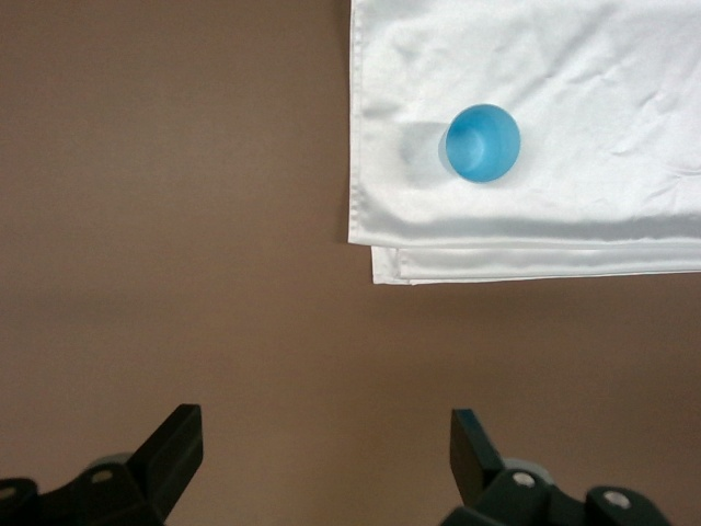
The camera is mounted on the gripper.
Prompt: I need to know whether the blue cup is less than 70cm from the hand's fingertips.
Response: Yes.

